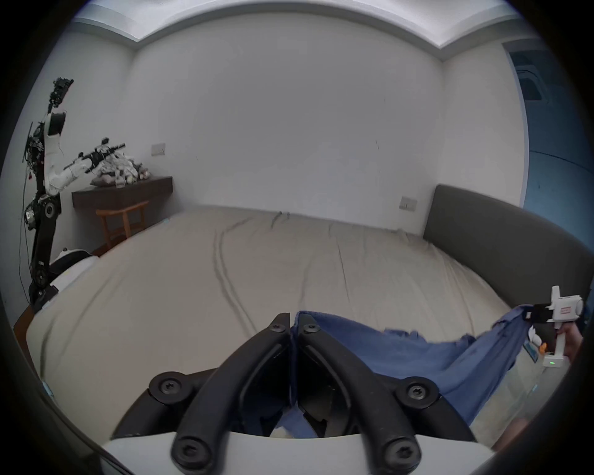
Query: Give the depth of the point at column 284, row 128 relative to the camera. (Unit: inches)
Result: 42.7 inches
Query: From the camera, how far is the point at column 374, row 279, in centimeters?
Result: 64.2 centimeters
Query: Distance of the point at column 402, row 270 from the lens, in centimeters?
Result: 73.4 centimeters
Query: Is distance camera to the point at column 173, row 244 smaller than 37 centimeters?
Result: no
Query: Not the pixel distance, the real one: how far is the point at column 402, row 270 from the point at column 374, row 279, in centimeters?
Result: 21.5 centimeters
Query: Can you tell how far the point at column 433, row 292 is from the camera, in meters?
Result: 0.574 meters
